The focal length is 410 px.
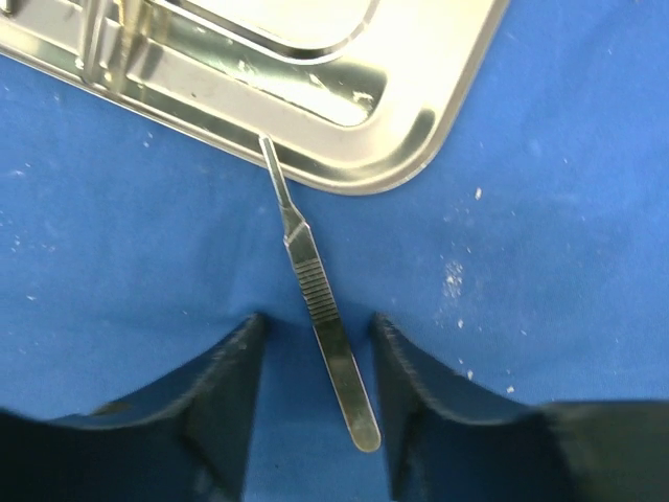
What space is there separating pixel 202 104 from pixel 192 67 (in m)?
0.012

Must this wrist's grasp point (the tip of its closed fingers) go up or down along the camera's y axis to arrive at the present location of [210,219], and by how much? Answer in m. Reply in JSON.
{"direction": "up", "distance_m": 0.036}

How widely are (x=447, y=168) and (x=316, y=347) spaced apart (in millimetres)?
80

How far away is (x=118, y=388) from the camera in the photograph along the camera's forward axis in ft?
0.477

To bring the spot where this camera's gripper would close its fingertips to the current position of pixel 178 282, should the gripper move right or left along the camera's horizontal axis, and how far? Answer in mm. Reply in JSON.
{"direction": "left", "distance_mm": 49}

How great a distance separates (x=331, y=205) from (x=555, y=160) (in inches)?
3.23

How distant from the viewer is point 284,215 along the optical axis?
140mm

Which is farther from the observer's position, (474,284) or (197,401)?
(474,284)

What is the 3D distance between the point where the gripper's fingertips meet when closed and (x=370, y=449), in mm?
55

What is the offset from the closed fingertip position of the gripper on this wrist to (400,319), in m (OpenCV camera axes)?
(0.030, 0.000, 0.002)

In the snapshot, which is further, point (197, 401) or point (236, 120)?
point (236, 120)

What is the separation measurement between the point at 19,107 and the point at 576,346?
213 millimetres

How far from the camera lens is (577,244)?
0.494ft

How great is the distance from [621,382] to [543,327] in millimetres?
42

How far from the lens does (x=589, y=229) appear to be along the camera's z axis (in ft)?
0.492

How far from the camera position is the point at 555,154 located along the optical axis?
145mm

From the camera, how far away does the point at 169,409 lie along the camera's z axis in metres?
0.072

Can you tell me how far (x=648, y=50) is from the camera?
0.141 m

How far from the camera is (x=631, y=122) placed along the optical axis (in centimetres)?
14.5

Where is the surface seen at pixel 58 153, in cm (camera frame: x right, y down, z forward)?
(-9.3, -3.3, 13.2)

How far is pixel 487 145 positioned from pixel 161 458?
13.3cm

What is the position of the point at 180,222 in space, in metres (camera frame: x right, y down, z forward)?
(-0.055, -0.011, 0.139)

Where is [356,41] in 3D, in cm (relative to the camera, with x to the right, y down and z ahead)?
(0.5, -7.0, 13.3)

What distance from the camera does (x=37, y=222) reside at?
0.443ft

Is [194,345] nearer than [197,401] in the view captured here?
No
